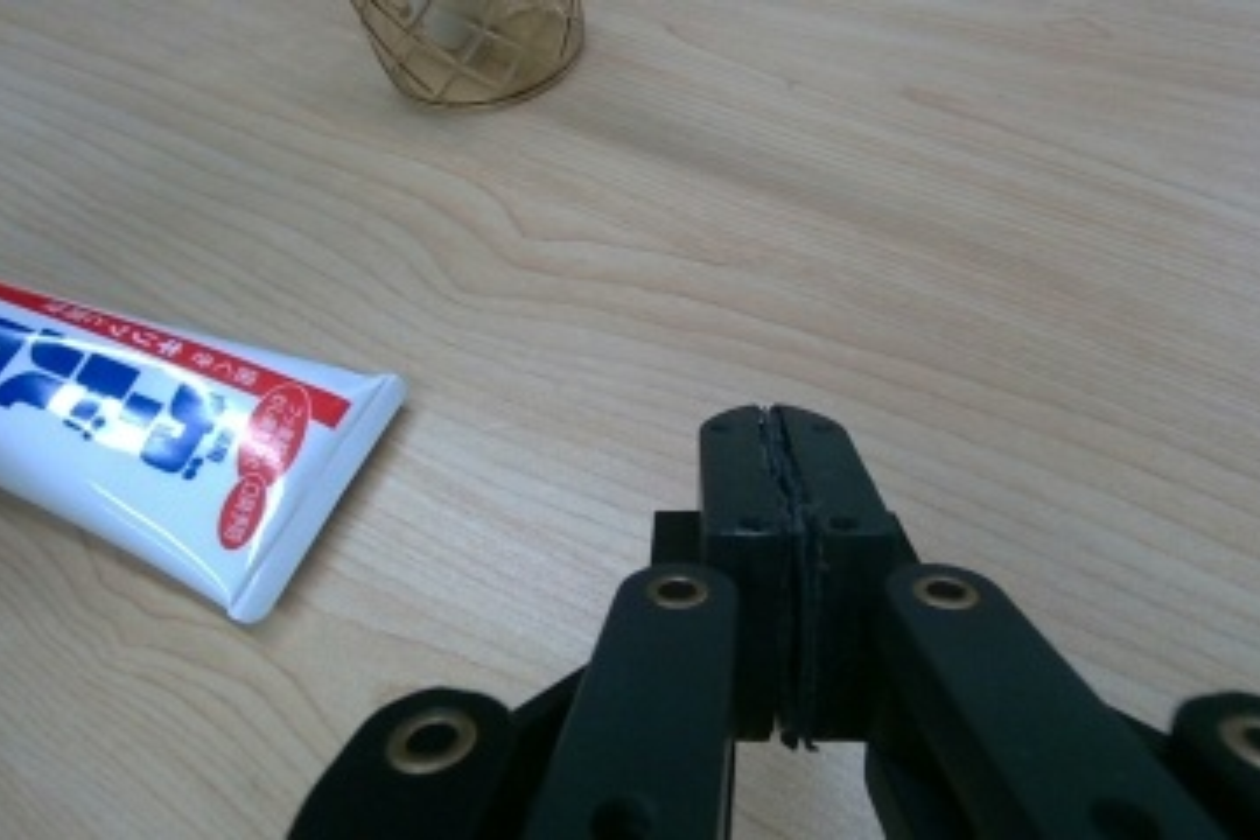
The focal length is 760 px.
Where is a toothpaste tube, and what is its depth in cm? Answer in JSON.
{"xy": [180, 439], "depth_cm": 16.2}
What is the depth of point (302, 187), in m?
0.24
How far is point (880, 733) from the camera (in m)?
0.07
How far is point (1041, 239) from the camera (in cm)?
20.1
